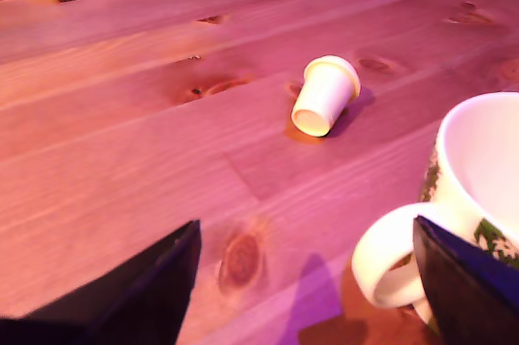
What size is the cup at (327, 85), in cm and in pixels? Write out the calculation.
Real span: about 5.0 cm
Endpoints: (296, 125), (347, 62)
Span in pixels = sqrt((347 - 296)^2 + (125 - 62)^2) = 81 px
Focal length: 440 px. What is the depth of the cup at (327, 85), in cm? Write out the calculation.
Distance from the camera = focal length * real span / span in pixels = 440 * 5.0 / 81 = 27.2 cm
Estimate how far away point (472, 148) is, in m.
0.19
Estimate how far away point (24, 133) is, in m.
0.26
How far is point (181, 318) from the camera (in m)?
0.12
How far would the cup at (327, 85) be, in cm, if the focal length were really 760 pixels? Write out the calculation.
Distance from the camera = focal length * real span / span in pixels = 760 * 5.0 / 81 = 46.9 cm
